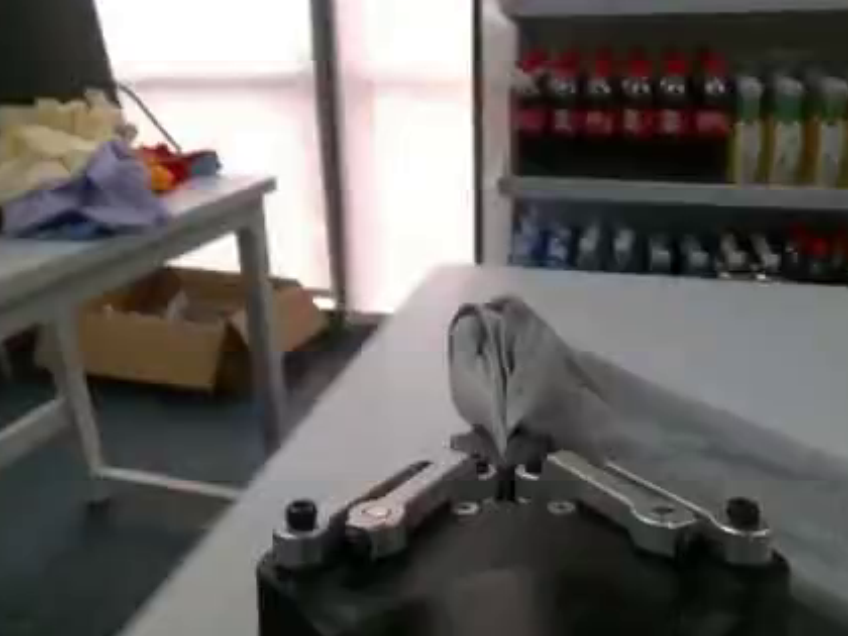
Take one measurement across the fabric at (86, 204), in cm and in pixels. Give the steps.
True size ~ 18.7 cm
Endpoints: (18, 235), (148, 176)
Size in pixels = sqrt((148 - 18)**2 + (235 - 176)**2) = 143 px
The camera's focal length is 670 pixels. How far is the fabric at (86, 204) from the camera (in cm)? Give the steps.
Depth = focal length * true size / size in pixels = 670 * 18.7 / 143 = 87.6 cm
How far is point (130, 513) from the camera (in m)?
1.438
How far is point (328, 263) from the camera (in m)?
2.249
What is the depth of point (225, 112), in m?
2.188
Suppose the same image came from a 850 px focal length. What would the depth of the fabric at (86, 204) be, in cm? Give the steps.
Depth = focal length * true size / size in pixels = 850 * 18.7 / 143 = 111.2 cm
